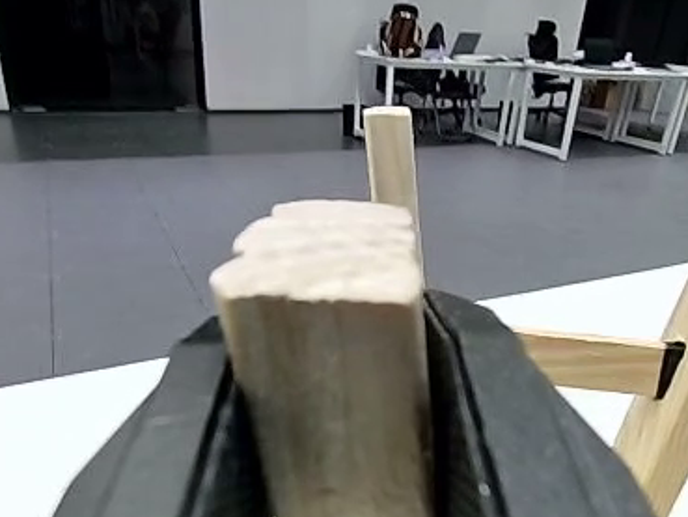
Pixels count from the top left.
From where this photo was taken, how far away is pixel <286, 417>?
About 69 millimetres.
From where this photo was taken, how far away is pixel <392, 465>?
About 70 millimetres.
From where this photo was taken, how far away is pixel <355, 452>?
About 70 millimetres.
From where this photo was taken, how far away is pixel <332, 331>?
About 64 millimetres.
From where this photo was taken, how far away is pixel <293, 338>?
About 65 millimetres.
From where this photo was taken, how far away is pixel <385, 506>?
About 74 millimetres.
